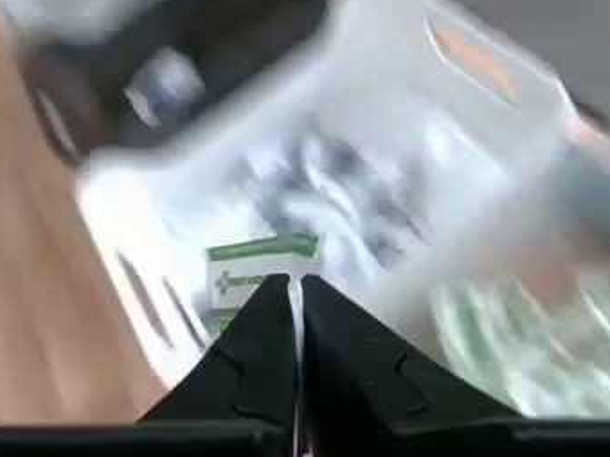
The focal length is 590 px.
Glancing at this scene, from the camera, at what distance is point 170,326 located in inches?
10.76

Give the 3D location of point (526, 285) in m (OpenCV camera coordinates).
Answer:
(0.097, 0.024, 0.269)

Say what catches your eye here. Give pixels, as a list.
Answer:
- green-and-white packet (261, 267)

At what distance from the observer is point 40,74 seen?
36.1cm

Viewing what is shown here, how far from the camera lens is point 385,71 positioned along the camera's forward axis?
334mm

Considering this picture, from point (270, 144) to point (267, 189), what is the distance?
0.110ft

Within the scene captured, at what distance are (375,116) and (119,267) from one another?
171mm

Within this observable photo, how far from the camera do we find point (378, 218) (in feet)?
0.955

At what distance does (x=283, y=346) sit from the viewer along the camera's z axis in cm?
7.6

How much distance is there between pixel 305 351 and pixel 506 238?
0.629 ft

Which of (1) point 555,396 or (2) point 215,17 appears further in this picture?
(2) point 215,17

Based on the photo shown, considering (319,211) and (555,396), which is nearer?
(555,396)

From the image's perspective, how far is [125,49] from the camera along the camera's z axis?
399 mm

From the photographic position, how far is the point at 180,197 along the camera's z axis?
32.6 cm

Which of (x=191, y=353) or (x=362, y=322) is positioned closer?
(x=362, y=322)

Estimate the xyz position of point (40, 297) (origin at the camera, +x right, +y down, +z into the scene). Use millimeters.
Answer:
(-170, 45, 361)

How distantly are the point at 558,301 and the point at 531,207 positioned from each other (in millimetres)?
42

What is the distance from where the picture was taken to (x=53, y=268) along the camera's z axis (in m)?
0.369
